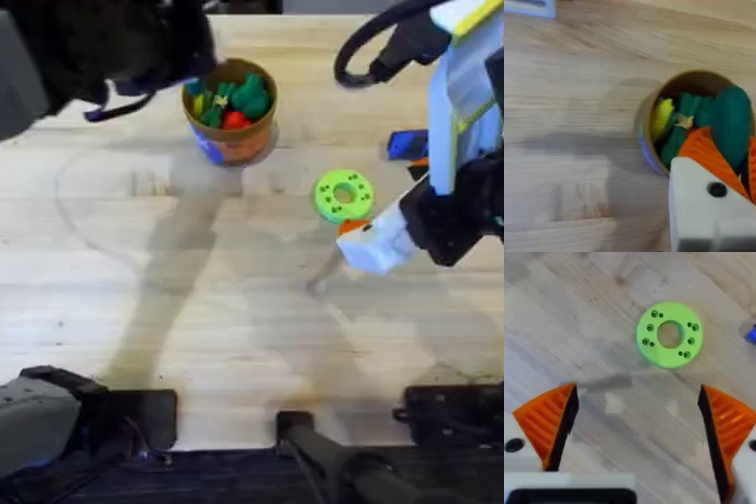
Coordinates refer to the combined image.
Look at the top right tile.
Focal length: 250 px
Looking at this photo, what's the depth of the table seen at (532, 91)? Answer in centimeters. 35.5 centimeters
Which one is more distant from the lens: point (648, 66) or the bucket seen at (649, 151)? point (648, 66)
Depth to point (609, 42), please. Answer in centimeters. 38.7 centimeters
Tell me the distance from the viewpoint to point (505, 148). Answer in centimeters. 33.7 centimeters
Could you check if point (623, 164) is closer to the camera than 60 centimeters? yes
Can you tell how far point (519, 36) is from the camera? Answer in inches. 14.4 inches
